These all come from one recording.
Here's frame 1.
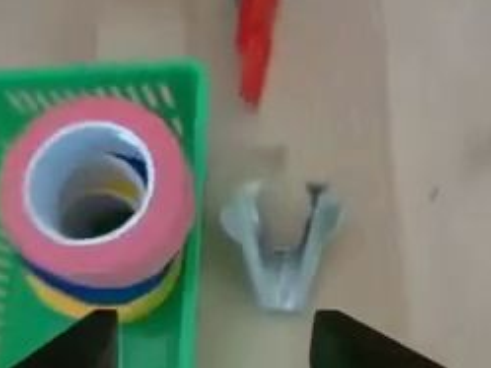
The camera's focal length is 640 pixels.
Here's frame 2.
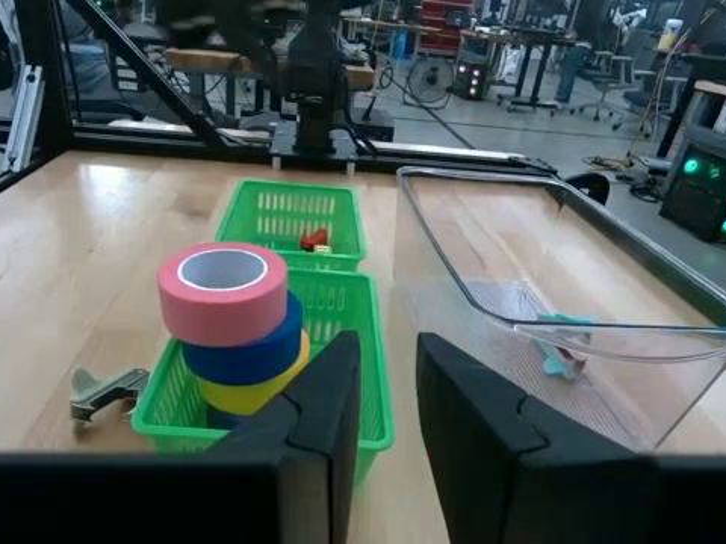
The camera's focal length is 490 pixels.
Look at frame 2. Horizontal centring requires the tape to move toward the right.
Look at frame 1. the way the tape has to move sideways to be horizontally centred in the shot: right.
